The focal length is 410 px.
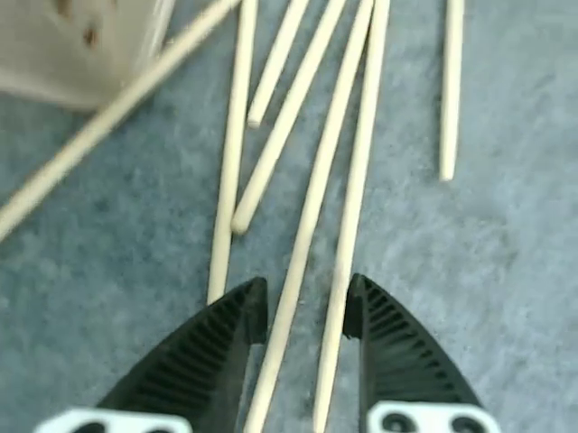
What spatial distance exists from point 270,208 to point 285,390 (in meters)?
0.066

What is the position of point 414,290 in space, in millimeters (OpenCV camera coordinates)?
(42, 27, 151)

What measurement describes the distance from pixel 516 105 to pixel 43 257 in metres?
0.192

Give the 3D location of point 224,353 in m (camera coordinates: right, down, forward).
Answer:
(-0.018, 0.033, 0.098)

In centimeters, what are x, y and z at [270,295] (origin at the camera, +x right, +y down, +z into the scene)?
(-1.1, 2.9, 15.2)

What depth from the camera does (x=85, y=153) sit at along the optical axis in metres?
0.159

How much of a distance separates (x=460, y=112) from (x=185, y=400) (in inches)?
5.60

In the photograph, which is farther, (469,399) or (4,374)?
(4,374)

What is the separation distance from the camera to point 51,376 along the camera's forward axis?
14.6cm

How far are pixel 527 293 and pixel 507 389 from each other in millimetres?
35

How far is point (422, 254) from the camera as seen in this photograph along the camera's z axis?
0.504 feet

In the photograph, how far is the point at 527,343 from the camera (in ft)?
0.484

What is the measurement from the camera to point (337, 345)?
14.7cm

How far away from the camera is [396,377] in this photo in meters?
0.087

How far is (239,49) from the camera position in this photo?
165 mm

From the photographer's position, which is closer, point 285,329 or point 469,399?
point 469,399

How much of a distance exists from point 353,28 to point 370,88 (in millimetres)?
27

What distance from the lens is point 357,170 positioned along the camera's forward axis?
15.8 centimetres

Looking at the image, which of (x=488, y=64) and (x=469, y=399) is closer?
(x=469, y=399)

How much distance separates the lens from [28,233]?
15.5 cm

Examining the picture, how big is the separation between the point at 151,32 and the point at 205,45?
0.86 inches
